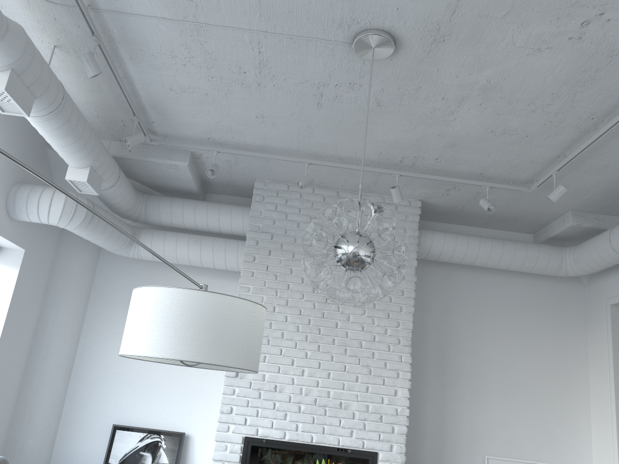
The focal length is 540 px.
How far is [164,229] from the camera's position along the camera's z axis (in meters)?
5.72

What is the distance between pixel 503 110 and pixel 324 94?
1230 millimetres

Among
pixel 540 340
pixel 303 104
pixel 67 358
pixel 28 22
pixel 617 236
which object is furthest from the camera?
pixel 540 340

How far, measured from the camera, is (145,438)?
16.6 feet

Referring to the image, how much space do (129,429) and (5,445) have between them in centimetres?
104

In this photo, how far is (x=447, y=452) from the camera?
522cm

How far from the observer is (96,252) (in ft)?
18.2

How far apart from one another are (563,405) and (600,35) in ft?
12.8

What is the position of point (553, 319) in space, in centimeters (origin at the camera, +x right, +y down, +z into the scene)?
(258, 93, 566)

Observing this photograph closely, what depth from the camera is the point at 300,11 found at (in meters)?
2.95

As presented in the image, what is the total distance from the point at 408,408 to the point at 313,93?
3.28 metres

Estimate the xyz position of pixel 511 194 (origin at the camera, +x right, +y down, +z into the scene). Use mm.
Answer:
(1867, -350, 4965)

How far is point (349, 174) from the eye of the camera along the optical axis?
4954 mm

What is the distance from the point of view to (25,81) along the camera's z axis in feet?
9.98

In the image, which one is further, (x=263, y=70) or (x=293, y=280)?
(x=293, y=280)

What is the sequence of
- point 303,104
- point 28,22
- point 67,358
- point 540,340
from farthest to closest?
point 540,340 > point 67,358 > point 303,104 > point 28,22

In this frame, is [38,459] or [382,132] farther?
[38,459]

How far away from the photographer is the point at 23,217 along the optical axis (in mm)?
4344

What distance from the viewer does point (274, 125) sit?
4.22m

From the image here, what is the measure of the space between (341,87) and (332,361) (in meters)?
2.47

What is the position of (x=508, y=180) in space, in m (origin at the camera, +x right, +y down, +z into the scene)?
(1.74, -0.45, 4.69)

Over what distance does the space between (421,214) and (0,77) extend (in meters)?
4.08

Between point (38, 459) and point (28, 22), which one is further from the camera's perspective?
point (38, 459)
